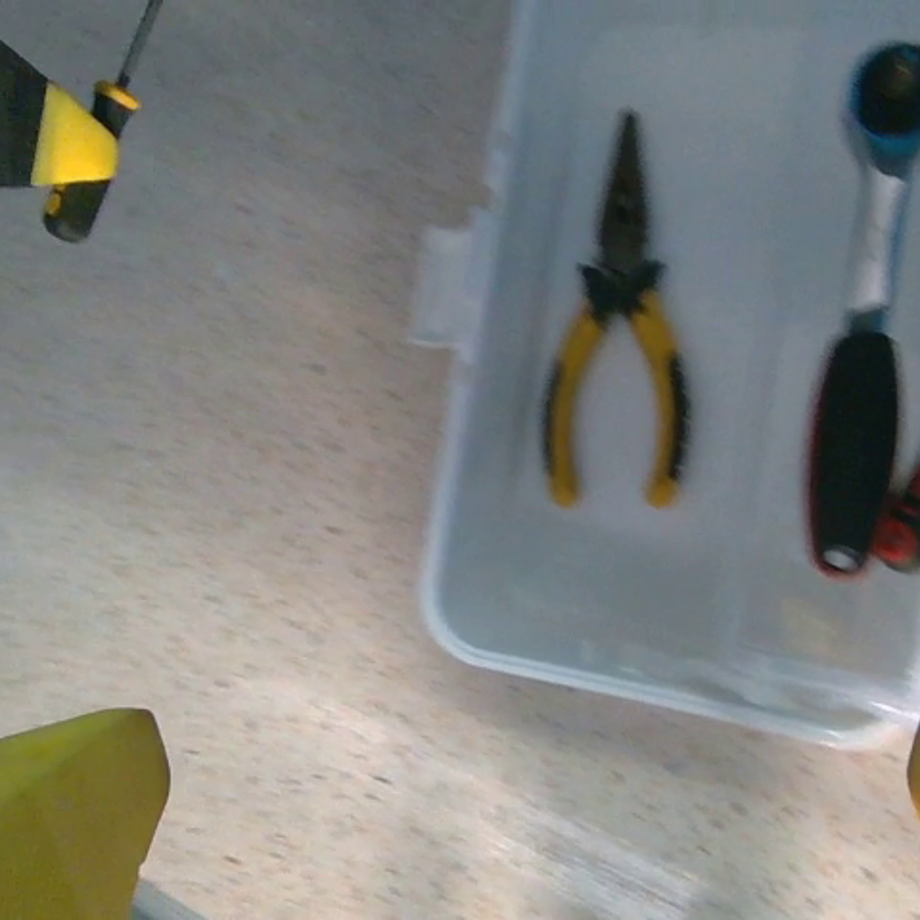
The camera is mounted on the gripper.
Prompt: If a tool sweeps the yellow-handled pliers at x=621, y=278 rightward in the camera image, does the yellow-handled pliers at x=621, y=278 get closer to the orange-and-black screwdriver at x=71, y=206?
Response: no

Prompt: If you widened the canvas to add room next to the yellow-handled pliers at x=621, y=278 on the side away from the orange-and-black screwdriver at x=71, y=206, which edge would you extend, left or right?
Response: right

